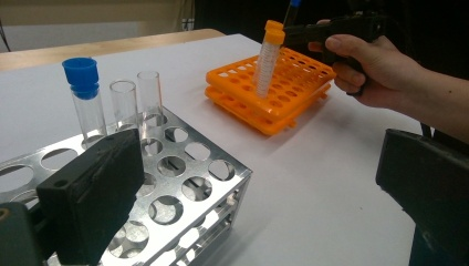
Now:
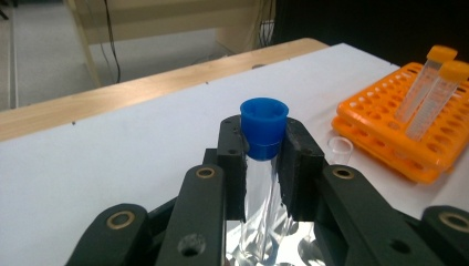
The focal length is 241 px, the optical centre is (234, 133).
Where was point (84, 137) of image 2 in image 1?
out of view
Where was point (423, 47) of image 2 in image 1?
hidden
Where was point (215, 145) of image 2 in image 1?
hidden
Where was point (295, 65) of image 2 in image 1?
[188, 48]
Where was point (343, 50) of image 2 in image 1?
[237, 39]
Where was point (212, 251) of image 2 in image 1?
on the gripper
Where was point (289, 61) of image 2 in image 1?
[183, 44]
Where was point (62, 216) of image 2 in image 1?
out of view
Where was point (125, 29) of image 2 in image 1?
[17, 12]
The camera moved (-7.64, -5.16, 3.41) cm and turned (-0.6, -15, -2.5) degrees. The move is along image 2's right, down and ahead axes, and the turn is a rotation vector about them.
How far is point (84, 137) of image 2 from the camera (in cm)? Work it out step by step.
Same point in image 1: out of view, so can't triangulate
Depth ≈ 28.7 cm
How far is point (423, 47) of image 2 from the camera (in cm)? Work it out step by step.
Same point in image 1: hidden, so can't triangulate
Depth ≈ 94.8 cm
